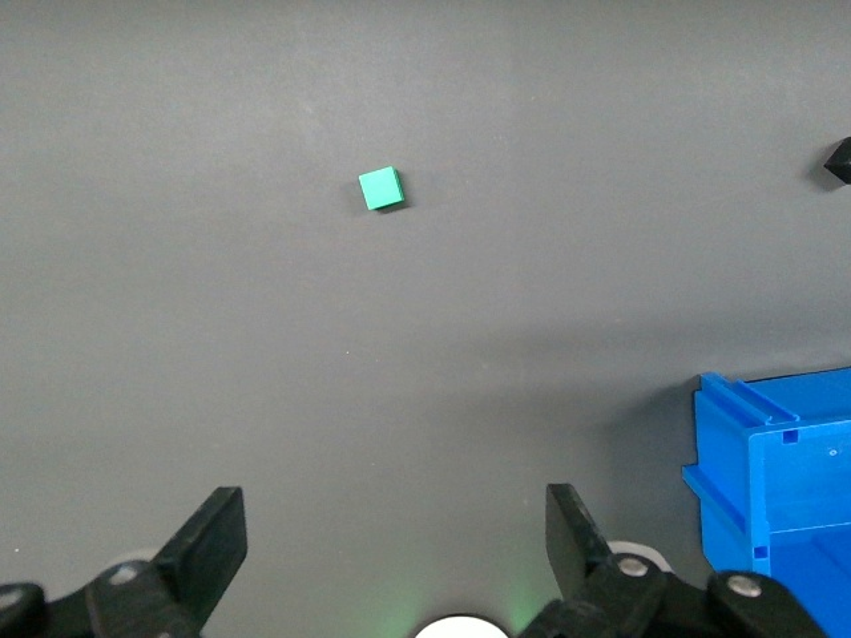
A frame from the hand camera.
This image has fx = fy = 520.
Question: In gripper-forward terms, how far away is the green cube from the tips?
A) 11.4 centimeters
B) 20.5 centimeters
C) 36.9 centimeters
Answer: C) 36.9 centimeters

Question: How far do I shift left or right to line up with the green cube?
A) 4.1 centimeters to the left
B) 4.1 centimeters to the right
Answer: A) 4.1 centimeters to the left

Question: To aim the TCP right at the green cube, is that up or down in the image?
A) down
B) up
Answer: B) up

